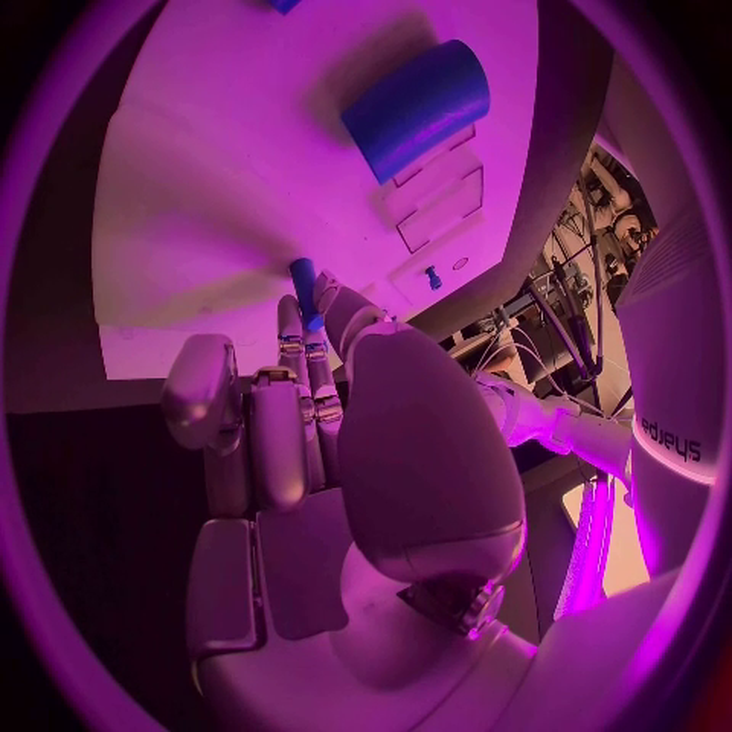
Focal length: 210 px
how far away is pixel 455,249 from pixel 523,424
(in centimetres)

31.6cm.

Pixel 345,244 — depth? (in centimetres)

15.0cm.

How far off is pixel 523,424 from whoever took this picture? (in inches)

12.7in.

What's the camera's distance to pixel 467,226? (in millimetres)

172mm.

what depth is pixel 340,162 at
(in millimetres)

92mm.

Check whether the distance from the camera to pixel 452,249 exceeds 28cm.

No.

